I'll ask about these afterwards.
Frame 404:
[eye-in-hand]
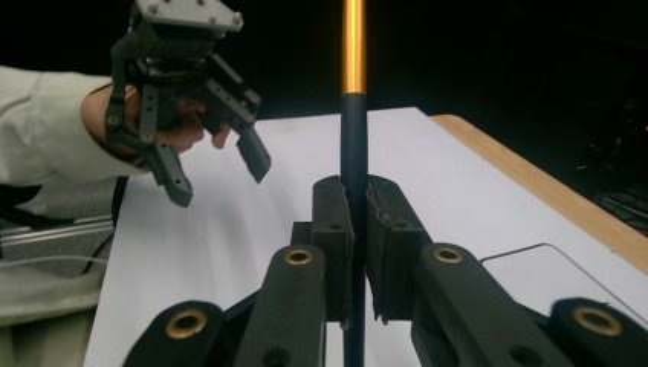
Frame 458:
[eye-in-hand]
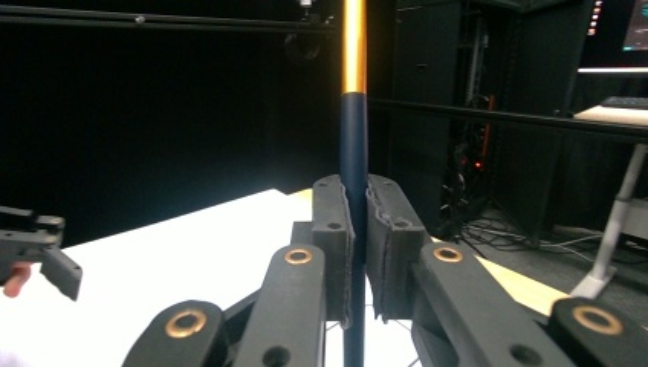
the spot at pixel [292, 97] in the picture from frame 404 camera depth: 111.2 cm
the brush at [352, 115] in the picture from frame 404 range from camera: 9.4 cm
